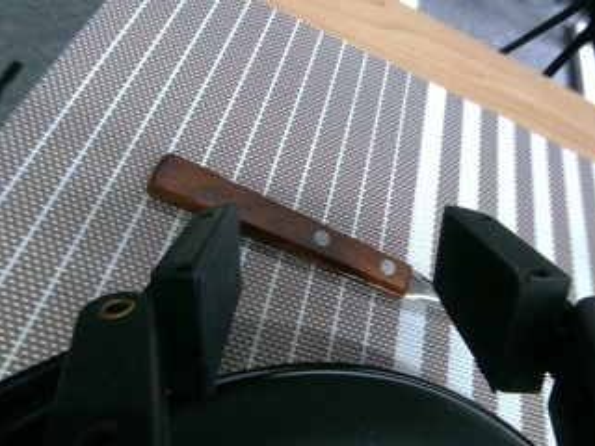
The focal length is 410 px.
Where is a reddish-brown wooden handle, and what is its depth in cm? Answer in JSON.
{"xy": [186, 186], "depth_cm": 13.7}
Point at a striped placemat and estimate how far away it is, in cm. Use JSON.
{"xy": [209, 80], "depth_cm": 16.9}
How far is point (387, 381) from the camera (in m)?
0.094
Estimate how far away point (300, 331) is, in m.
0.138
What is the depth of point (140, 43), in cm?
16.6
